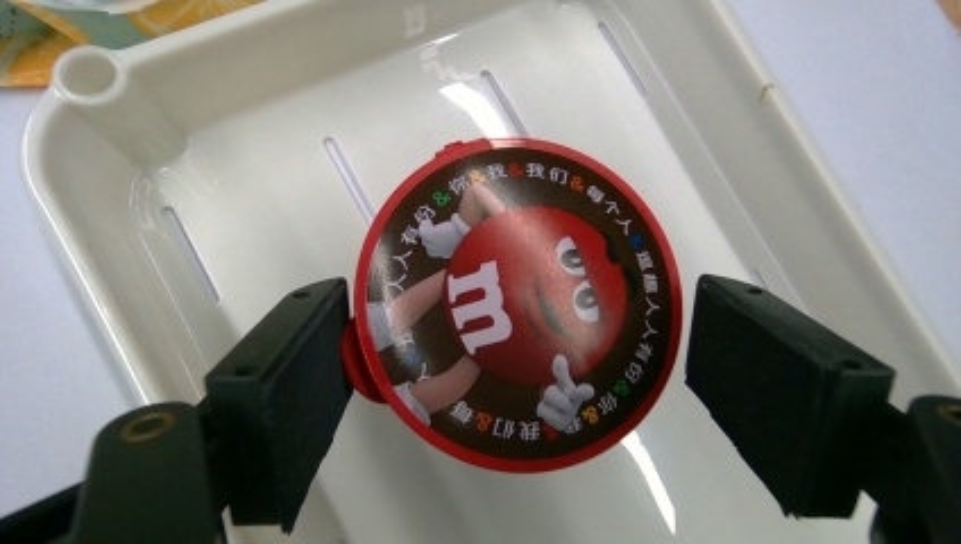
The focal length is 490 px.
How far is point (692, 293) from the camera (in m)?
0.185
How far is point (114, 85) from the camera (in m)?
0.125
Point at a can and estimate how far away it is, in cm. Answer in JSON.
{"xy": [515, 307], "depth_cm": 8.0}
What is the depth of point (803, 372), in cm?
6.9
